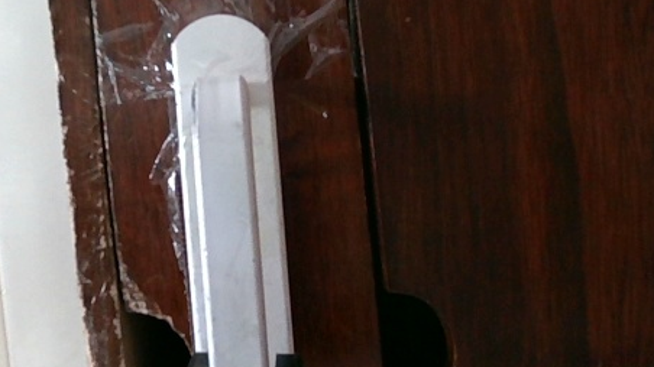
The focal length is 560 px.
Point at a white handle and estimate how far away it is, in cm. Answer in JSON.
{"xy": [230, 226], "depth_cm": 14.3}
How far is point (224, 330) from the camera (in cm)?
14.1
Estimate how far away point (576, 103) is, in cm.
17.9
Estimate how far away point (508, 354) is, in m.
0.18
